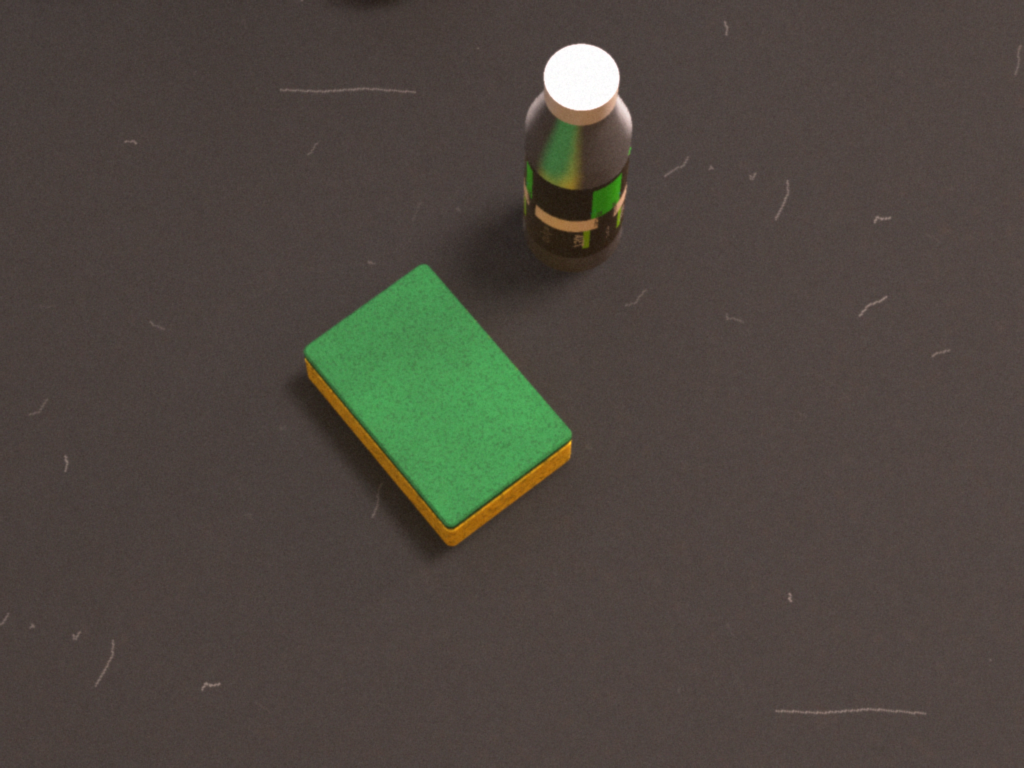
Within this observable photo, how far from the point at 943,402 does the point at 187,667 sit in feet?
1.146

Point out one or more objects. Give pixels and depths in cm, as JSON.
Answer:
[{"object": "bottle", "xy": [576, 161], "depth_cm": 100.6}]

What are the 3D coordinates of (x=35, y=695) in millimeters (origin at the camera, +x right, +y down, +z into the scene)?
(-200, 131, 1026)

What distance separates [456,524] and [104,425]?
16.7cm

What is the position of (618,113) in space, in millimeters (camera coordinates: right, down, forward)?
(44, -111, 1002)

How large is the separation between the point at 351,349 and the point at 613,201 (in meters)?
0.130

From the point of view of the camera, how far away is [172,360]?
1.084 metres

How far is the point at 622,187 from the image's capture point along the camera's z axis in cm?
104.8

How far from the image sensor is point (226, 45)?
1.144 metres

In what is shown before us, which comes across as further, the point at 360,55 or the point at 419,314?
the point at 360,55

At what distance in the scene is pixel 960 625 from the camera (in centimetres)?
103.9

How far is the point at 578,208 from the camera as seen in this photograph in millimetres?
1040

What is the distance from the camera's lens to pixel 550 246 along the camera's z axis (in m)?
1.081

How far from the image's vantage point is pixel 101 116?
1130 mm

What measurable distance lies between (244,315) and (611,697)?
23.8cm

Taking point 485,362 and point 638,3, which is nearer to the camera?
point 485,362

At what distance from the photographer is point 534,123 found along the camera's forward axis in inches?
39.72
